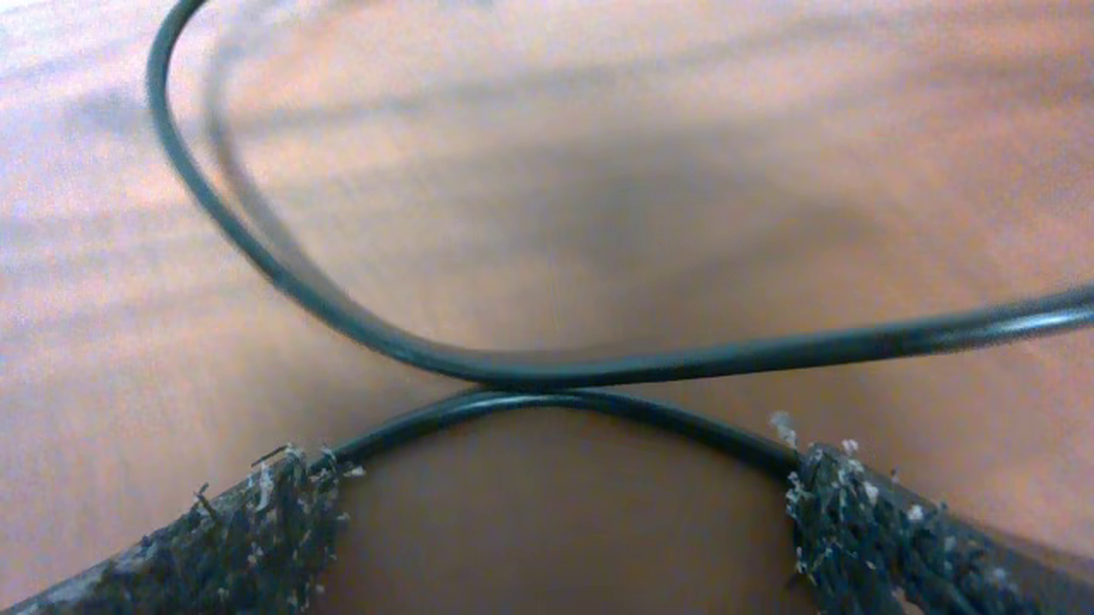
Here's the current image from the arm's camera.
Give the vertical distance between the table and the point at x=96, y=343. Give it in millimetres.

0 mm

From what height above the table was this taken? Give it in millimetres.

103 mm

